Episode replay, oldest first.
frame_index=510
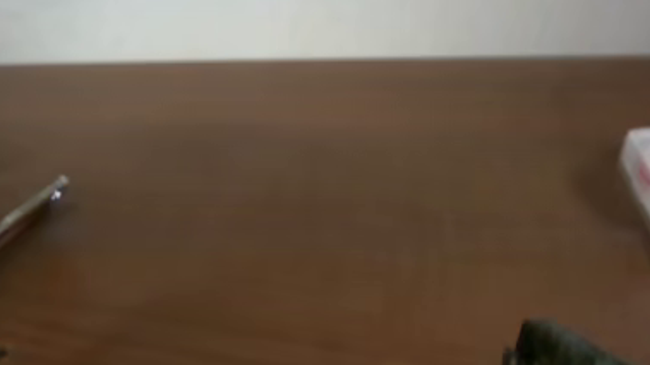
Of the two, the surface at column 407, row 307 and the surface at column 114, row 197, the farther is the surface at column 114, row 197.
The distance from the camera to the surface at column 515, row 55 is 60.0 cm.
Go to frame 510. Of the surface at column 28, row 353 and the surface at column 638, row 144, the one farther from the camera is the surface at column 638, row 144.
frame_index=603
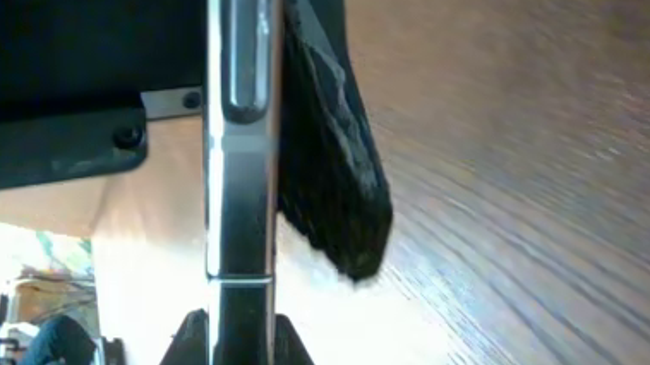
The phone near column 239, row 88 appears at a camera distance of 6.5 cm.
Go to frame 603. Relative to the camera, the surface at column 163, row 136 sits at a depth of 64.1 cm.
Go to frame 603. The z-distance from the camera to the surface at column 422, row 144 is 24.0 cm.
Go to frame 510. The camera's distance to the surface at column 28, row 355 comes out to 30.6 cm.
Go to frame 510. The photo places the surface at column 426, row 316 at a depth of 32.4 cm.
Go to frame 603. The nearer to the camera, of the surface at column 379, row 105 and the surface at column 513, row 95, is the surface at column 513, row 95.
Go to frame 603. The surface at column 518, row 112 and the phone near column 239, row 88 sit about 15.5 cm from each other.
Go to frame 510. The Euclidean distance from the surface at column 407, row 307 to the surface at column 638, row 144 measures 18.0 cm.
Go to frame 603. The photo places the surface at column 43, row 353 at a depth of 126.9 cm.
